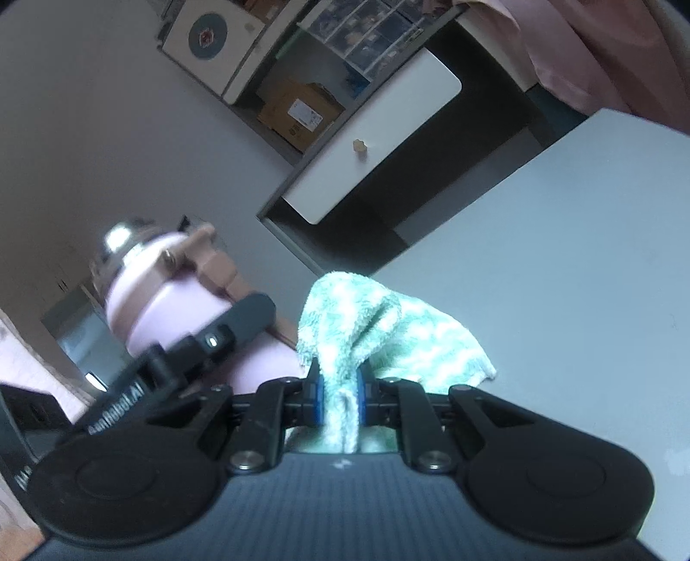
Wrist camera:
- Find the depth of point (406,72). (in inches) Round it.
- 23 in
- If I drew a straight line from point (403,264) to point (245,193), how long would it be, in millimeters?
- 1513 mm
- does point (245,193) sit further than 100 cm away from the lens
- Yes
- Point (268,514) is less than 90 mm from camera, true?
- Yes
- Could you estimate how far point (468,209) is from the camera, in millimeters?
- 339 mm
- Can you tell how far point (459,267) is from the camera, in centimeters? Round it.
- 26 cm
